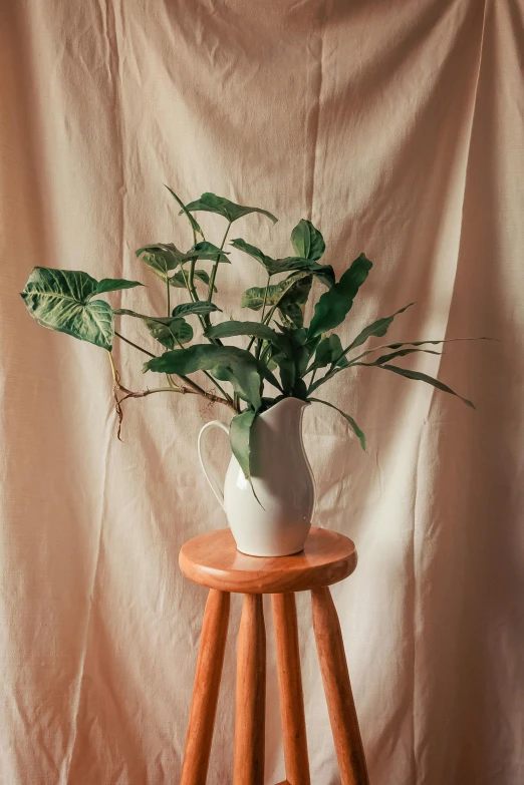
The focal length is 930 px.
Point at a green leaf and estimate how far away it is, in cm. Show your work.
Location: (418, 344)
Edges: (351, 359), (494, 339)
Size in the image = sqrt((494 - 351)^2 + (359 - 339)^2) = 144 px
True size: about 23.1 cm
Depth = focal length * true size / size in the image = 930 * 23.1 / 144 = 149.2 cm
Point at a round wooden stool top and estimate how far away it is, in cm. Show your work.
Location: (267, 570)
Edges: (181, 564), (355, 562)
Size in the image = sqrt((355 - 181)^2 + (564 - 562)^2) = 174 px
True size: about 26.5 cm
Depth = focal length * true size / size in the image = 930 * 26.5 / 174 = 141.6 cm
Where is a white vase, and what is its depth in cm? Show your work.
Location: (270, 484)
Edges: (264, 554), (272, 406)
Size in the image = sqrt((272 - 264)^2 + (554 - 406)^2) = 148 px
True size: about 23.2 cm
Depth = focal length * true size / size in the image = 930 * 23.2 / 148 = 145.8 cm
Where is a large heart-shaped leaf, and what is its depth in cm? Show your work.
Location: (286, 263)
Edges: (231, 244), (333, 277)
Size in the image = sqrt((333 - 231)^2 + (277 - 244)^2) = 107 px
True size: about 17.1 cm
Depth = focal length * true size / size in the image = 930 * 17.1 / 107 = 148.6 cm
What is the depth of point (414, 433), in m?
1.71
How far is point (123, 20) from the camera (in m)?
1.67
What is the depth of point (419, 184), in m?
1.69
